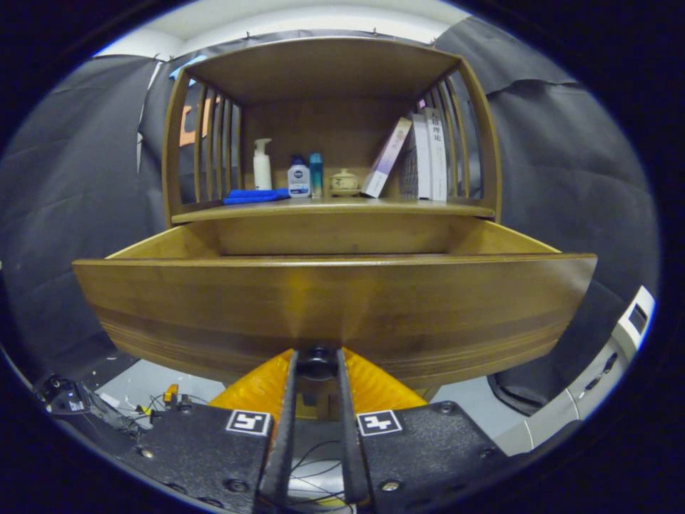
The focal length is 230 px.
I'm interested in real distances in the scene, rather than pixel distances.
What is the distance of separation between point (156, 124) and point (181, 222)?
1145 millimetres

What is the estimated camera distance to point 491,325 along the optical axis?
149 mm

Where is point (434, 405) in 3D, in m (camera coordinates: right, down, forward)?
(0.038, 0.065, 0.064)

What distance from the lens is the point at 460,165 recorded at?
41.5 centimetres

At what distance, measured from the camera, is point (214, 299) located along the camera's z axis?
12.9 cm

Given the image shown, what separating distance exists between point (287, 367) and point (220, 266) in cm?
7.9

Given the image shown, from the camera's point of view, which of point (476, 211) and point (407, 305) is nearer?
point (407, 305)

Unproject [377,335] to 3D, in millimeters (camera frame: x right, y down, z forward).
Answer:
(24, 60, 143)

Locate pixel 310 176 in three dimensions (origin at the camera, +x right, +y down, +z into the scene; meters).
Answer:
(-0.083, -0.255, 0.594)

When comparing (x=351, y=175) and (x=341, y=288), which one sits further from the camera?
(x=351, y=175)

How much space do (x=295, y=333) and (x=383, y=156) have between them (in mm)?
473

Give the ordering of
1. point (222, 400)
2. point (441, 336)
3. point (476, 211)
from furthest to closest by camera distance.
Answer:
point (476, 211) > point (441, 336) > point (222, 400)

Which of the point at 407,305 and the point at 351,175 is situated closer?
the point at 407,305

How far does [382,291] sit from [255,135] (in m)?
0.68

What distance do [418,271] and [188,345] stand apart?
183 mm

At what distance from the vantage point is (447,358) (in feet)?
0.51

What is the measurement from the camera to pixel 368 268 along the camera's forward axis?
12.8 cm

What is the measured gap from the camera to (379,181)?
1.590 feet

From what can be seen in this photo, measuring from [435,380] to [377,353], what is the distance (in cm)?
7.4

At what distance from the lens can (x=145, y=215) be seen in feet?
2.83

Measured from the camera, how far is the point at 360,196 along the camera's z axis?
57.4 cm

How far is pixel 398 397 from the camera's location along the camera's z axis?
83mm

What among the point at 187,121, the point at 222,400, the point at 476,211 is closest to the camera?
the point at 222,400
